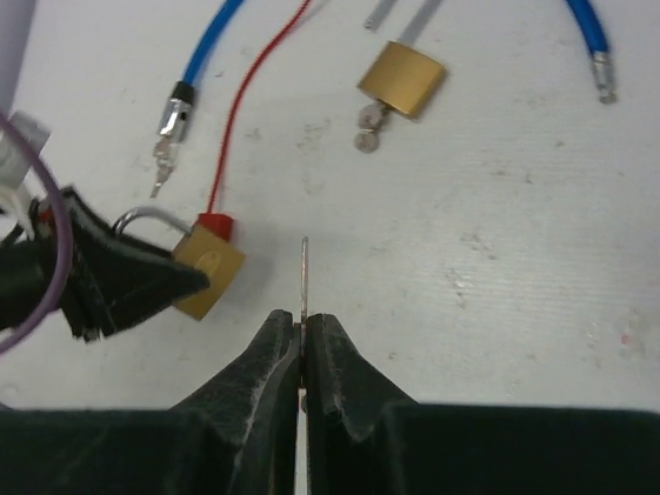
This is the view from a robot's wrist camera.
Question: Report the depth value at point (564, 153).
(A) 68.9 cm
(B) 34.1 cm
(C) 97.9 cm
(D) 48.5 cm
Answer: B

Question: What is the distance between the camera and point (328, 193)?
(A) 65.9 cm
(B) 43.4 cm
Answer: B

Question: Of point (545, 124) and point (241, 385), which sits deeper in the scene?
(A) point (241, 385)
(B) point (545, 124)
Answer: B

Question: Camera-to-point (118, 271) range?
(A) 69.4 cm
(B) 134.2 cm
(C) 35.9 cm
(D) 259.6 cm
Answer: C

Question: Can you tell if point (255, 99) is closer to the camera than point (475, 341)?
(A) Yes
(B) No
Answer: B

